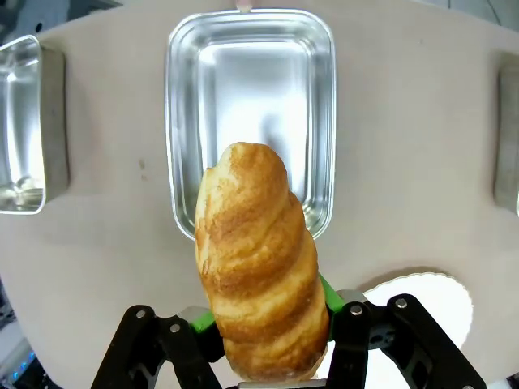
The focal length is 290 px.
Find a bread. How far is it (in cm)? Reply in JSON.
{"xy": [256, 254], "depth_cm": 9.6}
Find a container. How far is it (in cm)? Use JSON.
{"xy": [251, 74], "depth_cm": 25.3}
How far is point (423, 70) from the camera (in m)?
0.244
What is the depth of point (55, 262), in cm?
32.0
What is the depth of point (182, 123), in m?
0.234
